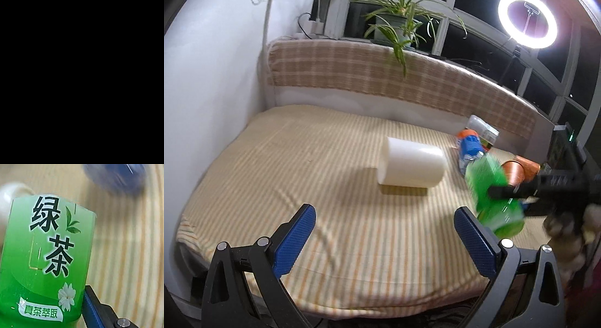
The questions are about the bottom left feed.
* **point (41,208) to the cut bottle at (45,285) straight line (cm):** 4
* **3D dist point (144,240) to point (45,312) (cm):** 11
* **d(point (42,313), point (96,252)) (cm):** 10
